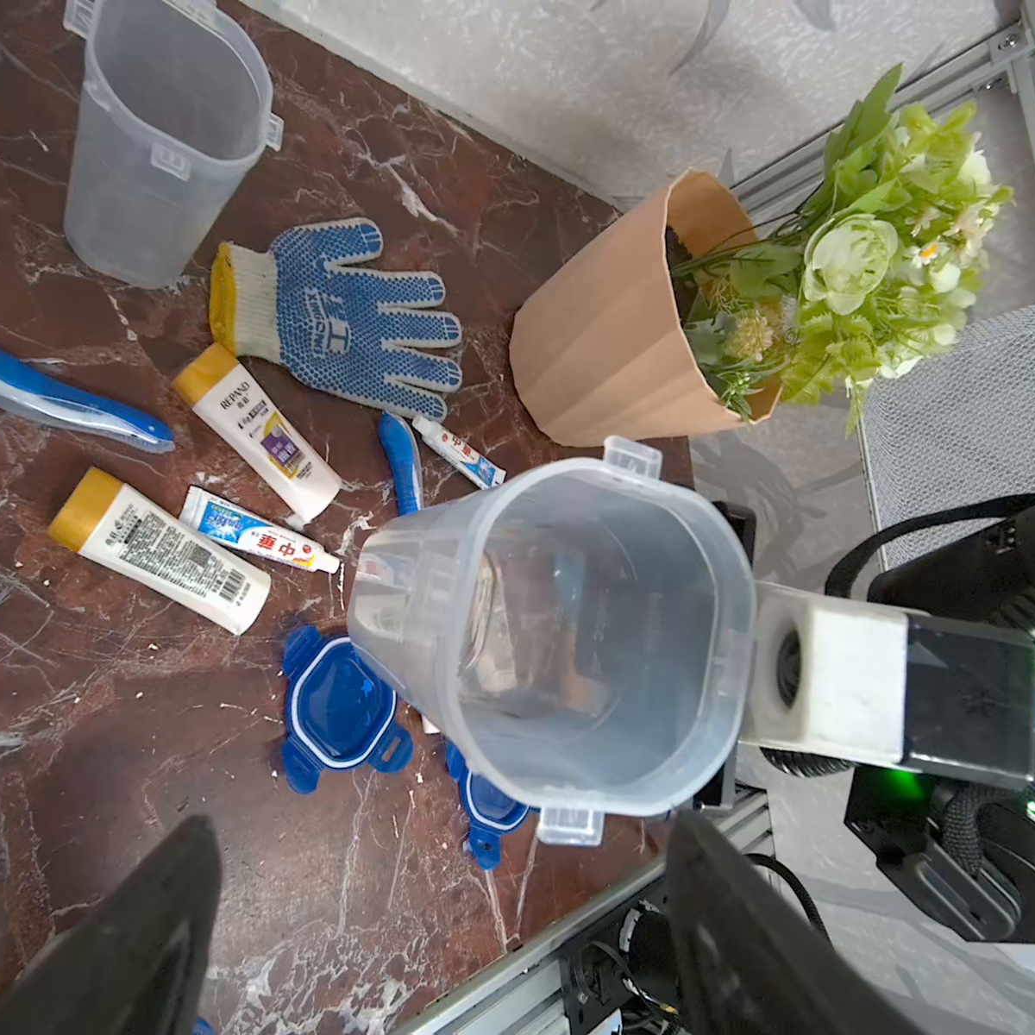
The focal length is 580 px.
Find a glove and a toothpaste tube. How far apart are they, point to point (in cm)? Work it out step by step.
Glove: at (338, 321), depth ≈ 44.0 cm
Toothpaste tube: at (212, 515), depth ≈ 36.7 cm
Difference across the image ≈ 15.3 cm
Depth difference = 44.0 - 36.7 = 7.3 cm
Total distance = sqrt(difference across the image^2 + depth difference^2) = sqrt(15.3^2 + 7.3^2) = 17.0 cm
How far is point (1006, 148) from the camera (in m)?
0.580
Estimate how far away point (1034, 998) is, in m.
0.552
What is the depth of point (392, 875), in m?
0.418
